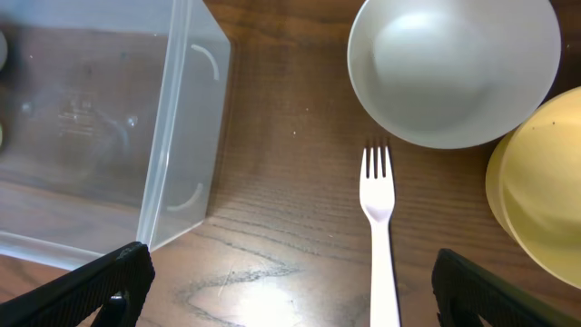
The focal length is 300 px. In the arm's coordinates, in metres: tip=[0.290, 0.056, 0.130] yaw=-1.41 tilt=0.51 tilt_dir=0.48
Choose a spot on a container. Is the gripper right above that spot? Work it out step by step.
Container: pixel (113, 74)
Where the gripper would land: (319, 215)
Gap right in the image ≈ -0.186 m
Gap up in the image ≈ 0.124 m
Image right, in the arm's axes = (cos(yaw), sin(yaw)) = (cos(-1.41), sin(-1.41)) = (0.160, -0.987)
Image up, in the arm's axes = (-sin(yaw), cos(yaw)) = (0.987, 0.160)
Move = gap right × image right + gap up × image up = -0.186 × (0.160, -0.987) + 0.124 × (0.987, 0.160) = (0.093, 0.203) m
New position = tip + move = (0.290, 0.056) + (0.093, 0.203) = (0.383, 0.259) m
Distance to move = √(0.093² + 0.203²) = 0.223 m
Lined up (within 0.02 m)? 0.223 ≥ 0.02, so no
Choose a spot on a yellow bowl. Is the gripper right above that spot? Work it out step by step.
Yellow bowl: pixel (533, 194)
Where the gripper would land: (319, 215)
Gap right in the image ≈ 0.152 m
Gap up in the image ≈ 0.018 m
Image right, in the arm's axes = (cos(yaw), sin(yaw)) = (cos(-1.41), sin(-1.41)) = (0.160, -0.987)
Image up, in the arm's axes = (-sin(yaw), cos(yaw)) = (0.987, 0.160)
Move = gap right × image right + gap up × image up = 0.152 × (0.160, -0.987) + 0.018 × (0.987, 0.160) = (0.042, -0.147) m
New position = tip + move = (0.290, 0.056) + (0.042, -0.147) = (0.332, -0.091) m
Distance to move = √(0.042² + (-0.147)²) = 0.153 m
Lined up (within 0.02 m)? 0.153 ≥ 0.02, so no
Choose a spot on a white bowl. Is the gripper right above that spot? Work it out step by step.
White bowl: pixel (452, 59)
Where the gripper would land: (319, 215)
Gap right in the image ≈ 0.100 m
Gap up in the image ≈ 0.118 m
Image right, in the arm's axes = (cos(yaw), sin(yaw)) = (cos(-1.41), sin(-1.41)) = (0.160, -0.987)
Image up, in the arm's axes = (-sin(yaw), cos(yaw)) = (0.987, 0.160)
Move = gap right × image right + gap up × image up = 0.100 × (0.160, -0.987) + 0.118 × (0.987, 0.160) = (0.132, -0.080) m
New position = tip + move = (0.290, 0.056) + (0.132, -0.080) = (0.422, -0.024) m
Distance to move = √(0.132² + (-0.080)²) = 0.154 m
Lined up (within 0.02 m)? 0.154 ≥ 0.02, so no
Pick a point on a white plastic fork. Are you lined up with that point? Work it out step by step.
White plastic fork: pixel (376, 186)
Where the gripper would land: (319, 215)
Gap right in the image ≈ 0.043 m
Gap up in the image ≈ 0.023 m
Image right, in the arm's axes = (cos(yaw), sin(yaw)) = (cos(-1.41), sin(-1.41)) = (0.160, -0.987)
Image up, in the arm's axes = (-sin(yaw), cos(yaw)) = (0.987, 0.160)
Move = gap right × image right + gap up × image up = 0.043 × (0.160, -0.987) + 0.023 × (0.987, 0.160) = (0.030, -0.039) m
New position = tip + move = (0.290, 0.056) + (0.030, -0.039) = (0.320, 0.017) m
Distance to move = √(0.030² + (-0.039)²) = 0.049 m
Lined up (within 0.02 m)? 0.049 ≥ 0.02, so no
